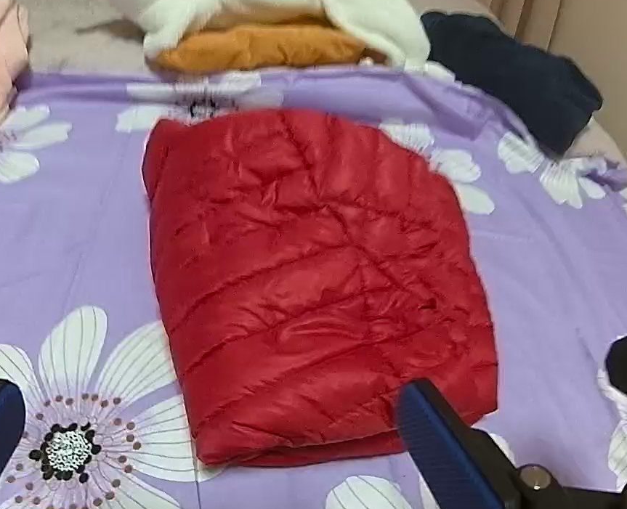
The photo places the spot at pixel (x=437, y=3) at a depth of 40 inches.
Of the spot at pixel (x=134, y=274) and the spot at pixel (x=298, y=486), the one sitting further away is the spot at pixel (x=134, y=274).
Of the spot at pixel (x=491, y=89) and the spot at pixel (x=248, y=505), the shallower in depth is the spot at pixel (x=248, y=505).
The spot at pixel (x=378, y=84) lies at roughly 25 inches from the camera.
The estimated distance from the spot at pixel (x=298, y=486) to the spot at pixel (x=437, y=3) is 45 inches.
